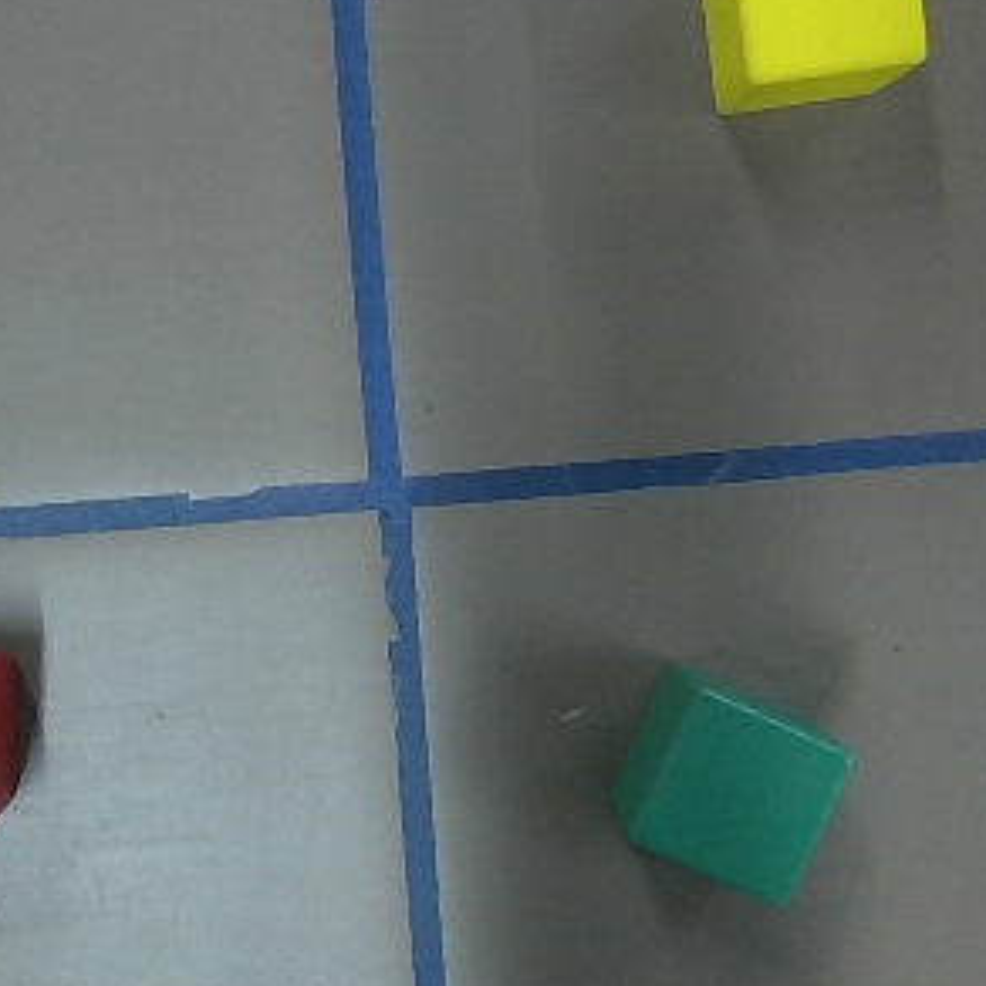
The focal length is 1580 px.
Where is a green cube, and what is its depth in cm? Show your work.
Position in the image: (731, 788)
Endpoints: (692, 864), (764, 708)
Size in pixels = sqrt((764 - 692)^2 + (864 - 708)^2) = 172 px
Real size: about 5.0 cm
Depth = focal length * real size / size in pixels = 1580 * 5.0 / 172 = 45.9 cm
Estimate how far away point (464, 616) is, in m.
0.496
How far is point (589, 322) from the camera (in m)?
0.484
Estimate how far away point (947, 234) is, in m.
0.478
